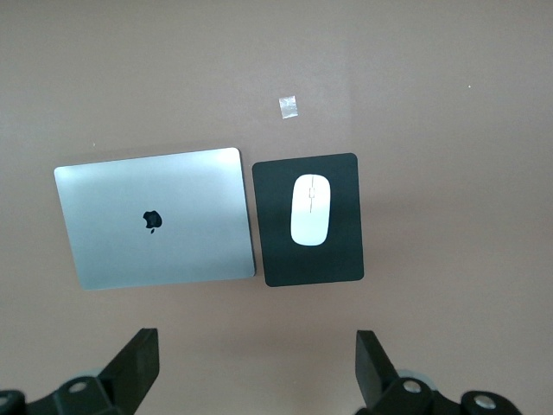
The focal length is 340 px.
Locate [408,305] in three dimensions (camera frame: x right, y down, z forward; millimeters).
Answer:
(218, 159, 562)

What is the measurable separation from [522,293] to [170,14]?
0.705 meters

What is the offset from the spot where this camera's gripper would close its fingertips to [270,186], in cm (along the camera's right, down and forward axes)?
(-0.3, -10.2, 36.7)

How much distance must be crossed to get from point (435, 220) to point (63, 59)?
629 mm

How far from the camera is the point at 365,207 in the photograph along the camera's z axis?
53.2 centimetres

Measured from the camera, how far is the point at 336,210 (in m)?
0.534

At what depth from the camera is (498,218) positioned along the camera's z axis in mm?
524

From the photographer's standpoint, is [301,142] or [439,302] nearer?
[301,142]

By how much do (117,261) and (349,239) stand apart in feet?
1.283

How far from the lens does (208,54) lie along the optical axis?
495 millimetres

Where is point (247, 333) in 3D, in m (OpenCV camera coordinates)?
(-0.056, 0.214, 0.588)

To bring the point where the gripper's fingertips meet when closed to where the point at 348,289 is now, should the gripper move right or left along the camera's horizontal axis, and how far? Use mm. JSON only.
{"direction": "right", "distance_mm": 127}

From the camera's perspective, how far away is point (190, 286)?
1.884 feet

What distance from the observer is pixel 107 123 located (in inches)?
20.61

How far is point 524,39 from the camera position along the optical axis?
18.48 inches

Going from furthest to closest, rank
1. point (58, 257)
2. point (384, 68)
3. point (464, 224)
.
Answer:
1. point (58, 257)
2. point (464, 224)
3. point (384, 68)

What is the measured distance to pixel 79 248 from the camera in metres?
0.563

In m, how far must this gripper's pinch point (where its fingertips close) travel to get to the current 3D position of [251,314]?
0.433

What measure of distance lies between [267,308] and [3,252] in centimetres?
47.1

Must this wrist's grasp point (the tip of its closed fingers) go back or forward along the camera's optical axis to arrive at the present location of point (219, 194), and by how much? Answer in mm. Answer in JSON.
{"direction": "forward", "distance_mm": 366}

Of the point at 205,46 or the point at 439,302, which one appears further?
the point at 439,302

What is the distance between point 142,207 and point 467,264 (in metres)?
0.538

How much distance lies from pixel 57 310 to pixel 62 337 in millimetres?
53

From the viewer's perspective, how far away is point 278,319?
57.9 centimetres

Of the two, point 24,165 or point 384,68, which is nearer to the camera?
point 384,68

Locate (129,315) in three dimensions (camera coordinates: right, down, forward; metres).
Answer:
(-0.267, 0.184, 0.591)

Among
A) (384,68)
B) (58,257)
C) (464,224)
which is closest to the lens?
(384,68)
